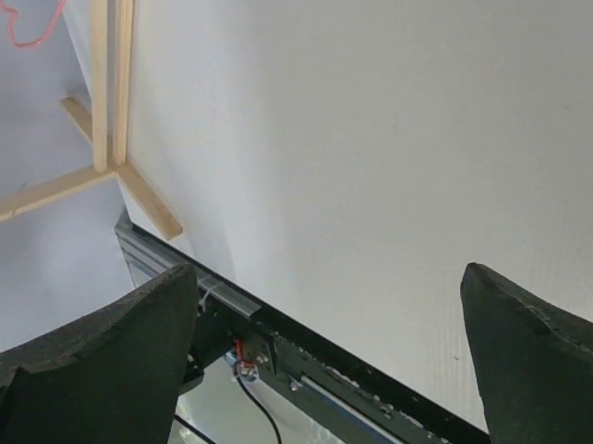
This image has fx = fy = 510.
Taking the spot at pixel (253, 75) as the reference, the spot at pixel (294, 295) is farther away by 4.6 inches.
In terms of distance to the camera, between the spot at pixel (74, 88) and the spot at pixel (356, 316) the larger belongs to the spot at pixel (74, 88).
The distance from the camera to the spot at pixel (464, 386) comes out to 16.6 inches.
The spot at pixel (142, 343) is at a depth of 4.2 inches.
